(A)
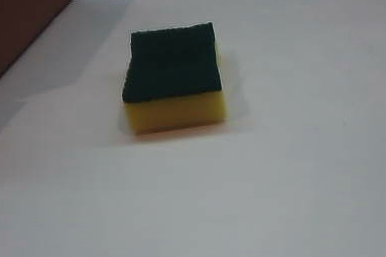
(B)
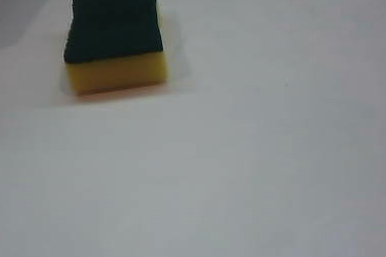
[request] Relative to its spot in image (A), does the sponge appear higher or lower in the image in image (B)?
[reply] higher
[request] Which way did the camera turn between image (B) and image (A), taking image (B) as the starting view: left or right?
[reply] left
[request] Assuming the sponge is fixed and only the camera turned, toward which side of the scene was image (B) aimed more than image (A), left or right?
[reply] right
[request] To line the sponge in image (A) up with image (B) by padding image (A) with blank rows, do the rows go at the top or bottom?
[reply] bottom
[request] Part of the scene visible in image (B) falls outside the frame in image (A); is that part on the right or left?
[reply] right
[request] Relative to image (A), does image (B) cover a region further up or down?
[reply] down
